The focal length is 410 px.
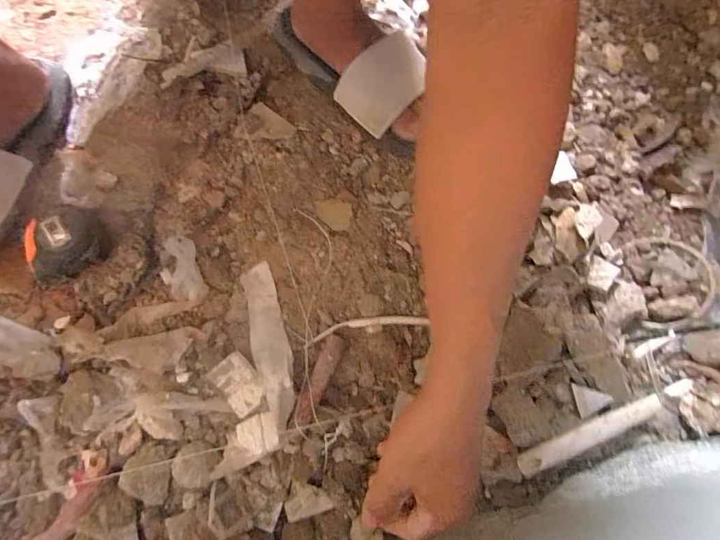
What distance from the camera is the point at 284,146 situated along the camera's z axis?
0.47 meters

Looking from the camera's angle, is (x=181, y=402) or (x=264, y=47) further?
(x=264, y=47)

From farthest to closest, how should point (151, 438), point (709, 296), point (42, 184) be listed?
point (42, 184)
point (709, 296)
point (151, 438)

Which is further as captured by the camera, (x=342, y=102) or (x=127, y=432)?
(x=342, y=102)

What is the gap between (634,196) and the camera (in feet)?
1.48

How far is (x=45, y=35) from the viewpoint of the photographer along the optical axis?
0.52m

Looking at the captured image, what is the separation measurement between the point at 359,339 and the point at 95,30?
516mm

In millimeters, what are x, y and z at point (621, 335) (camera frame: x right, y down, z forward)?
(270, 68, 430)

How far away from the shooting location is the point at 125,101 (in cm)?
48.0

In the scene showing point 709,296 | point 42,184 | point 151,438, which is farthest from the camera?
point 42,184

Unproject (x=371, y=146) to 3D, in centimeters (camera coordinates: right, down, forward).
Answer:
(1.2, -14.1, 47.1)

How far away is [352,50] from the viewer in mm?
448

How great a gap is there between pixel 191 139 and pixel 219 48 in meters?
0.12

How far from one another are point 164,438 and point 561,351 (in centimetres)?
39.0

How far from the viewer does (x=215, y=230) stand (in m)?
0.45

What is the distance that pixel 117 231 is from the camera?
443mm

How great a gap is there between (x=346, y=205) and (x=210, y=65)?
25.4 centimetres

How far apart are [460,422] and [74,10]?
68.5 centimetres

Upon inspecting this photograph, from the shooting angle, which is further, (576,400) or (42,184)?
(42,184)

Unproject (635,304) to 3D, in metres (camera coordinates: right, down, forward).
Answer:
(0.284, 0.036, 0.430)

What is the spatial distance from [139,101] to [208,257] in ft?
0.71

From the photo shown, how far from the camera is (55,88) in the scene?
0.48 metres

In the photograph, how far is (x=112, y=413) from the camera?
0.38 meters
